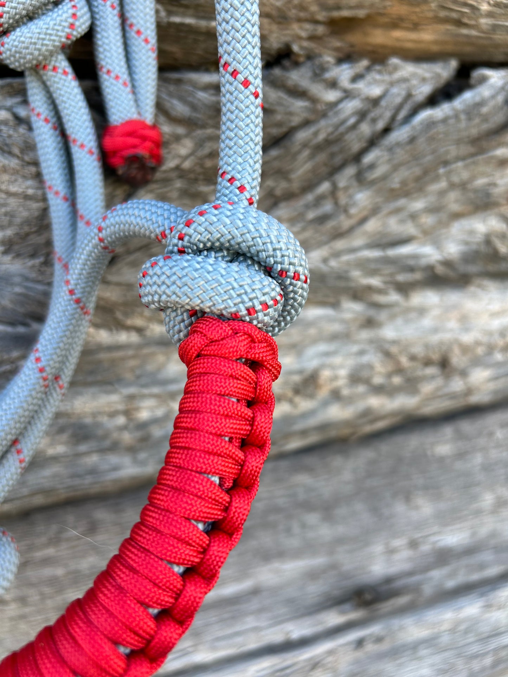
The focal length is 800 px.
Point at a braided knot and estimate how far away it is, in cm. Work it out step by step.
Location: (226, 270)
Edges: (139, 275), (306, 266)
Apparent size = sqrt((306 - 139)^2 + (275 - 266)^2) = 167 px
True size: about 2.6 cm
Depth = focal length * true size / apparent size = 800 * 2.6 / 167 = 12.5 cm
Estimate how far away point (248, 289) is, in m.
0.122
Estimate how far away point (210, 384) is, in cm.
11.8
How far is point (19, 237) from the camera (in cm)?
15.5
